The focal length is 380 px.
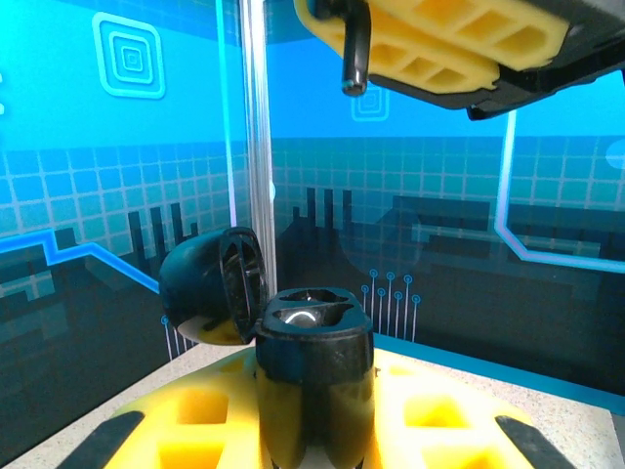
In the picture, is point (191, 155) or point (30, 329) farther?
point (191, 155)

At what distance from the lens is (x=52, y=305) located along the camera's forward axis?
0.533 meters

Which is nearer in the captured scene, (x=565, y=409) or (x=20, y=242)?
(x=20, y=242)

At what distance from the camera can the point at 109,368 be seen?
618mm

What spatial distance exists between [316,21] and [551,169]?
63.2cm

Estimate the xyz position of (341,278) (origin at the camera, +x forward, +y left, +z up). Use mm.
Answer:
(842, -64, -99)

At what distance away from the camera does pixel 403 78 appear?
0.114 meters

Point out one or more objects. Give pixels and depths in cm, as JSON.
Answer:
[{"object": "glossy black charging case", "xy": [312, 366], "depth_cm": 5.8}, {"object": "held black earbud", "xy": [354, 54], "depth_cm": 8.5}]

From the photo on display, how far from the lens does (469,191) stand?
26.14 inches

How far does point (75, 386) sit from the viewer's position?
572 mm

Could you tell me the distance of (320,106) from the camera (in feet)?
2.528

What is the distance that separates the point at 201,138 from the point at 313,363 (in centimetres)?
73.8

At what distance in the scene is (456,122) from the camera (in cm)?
64.9

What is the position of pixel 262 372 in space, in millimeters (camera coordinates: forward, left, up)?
(63, 8, -23)

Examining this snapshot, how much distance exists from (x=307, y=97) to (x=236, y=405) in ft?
2.560

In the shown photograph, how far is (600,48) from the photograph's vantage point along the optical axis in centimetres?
9.6

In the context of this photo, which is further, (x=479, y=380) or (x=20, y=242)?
(x=479, y=380)

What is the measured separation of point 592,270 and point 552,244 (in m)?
0.068
